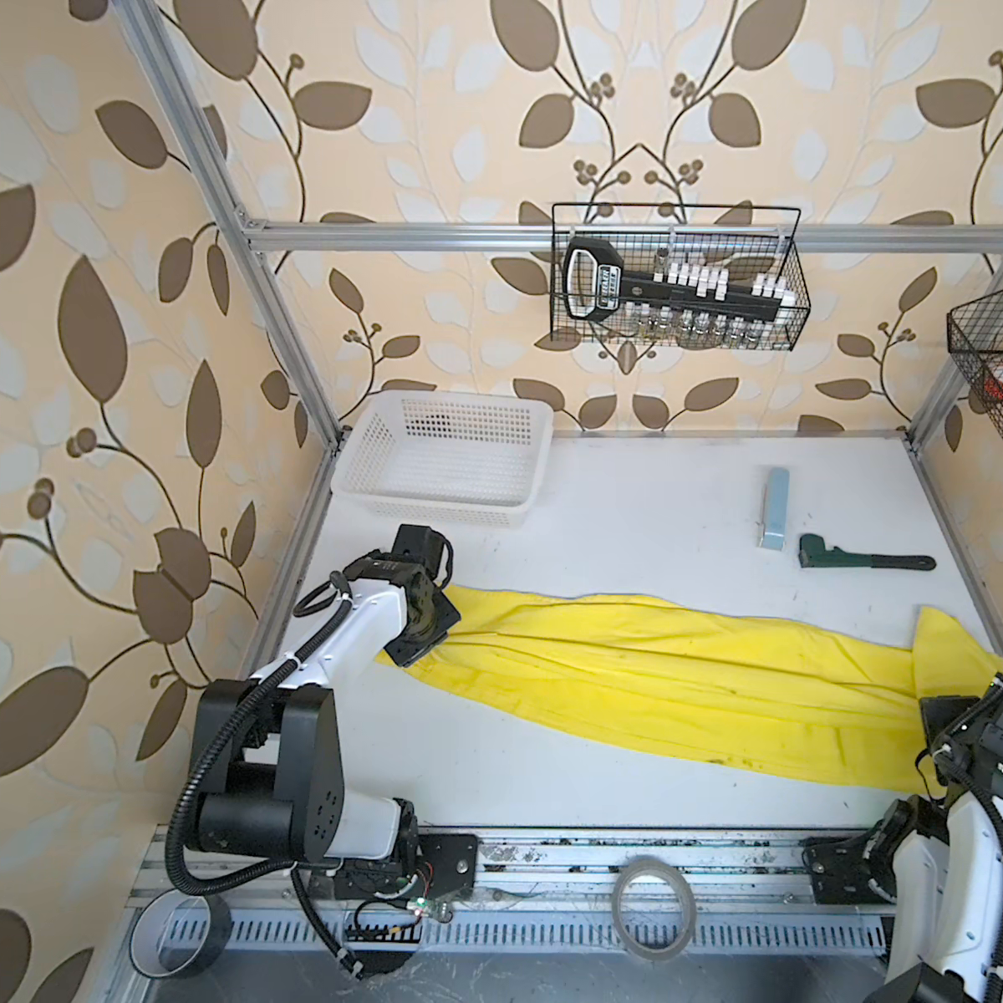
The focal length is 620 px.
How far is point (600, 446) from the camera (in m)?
1.24
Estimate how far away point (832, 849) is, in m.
0.76
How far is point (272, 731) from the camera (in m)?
0.47
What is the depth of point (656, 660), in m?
0.89
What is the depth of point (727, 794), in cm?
83.3
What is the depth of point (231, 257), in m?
0.94
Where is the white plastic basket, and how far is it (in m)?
(415, 456), 1.181 m
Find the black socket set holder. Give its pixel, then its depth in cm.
(597, 281), 86.2 cm
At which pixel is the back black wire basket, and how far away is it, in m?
(723, 275), 0.831 m
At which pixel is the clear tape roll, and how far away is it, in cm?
(648, 865), 78.4 cm
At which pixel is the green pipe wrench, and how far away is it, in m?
(812, 551), 1.033 m
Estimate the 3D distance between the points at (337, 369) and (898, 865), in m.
1.13
